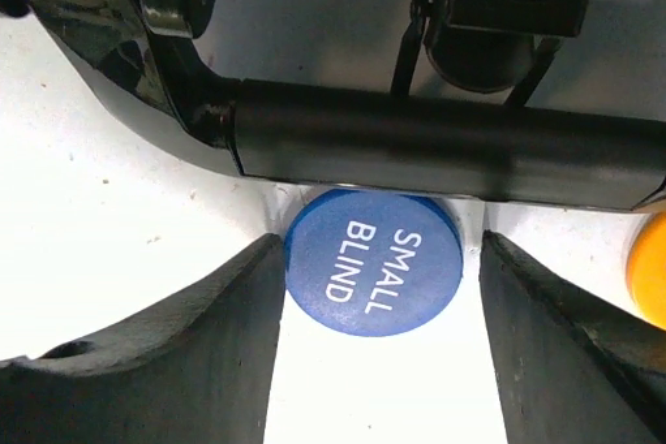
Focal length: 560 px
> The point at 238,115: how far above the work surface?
It's 2.5 centimeters up.
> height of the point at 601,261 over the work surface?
Its height is 0.0 centimeters.
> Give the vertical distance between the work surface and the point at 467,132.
Its height is 2.2 centimeters.
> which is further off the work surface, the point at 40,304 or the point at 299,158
The point at 299,158 is higher.
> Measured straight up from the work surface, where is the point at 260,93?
Its height is 2.2 centimeters.
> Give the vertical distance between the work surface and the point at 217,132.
It's 2.6 centimeters up.
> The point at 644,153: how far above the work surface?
It's 2.4 centimeters up.
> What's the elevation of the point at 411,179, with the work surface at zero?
It's 2.1 centimeters up.
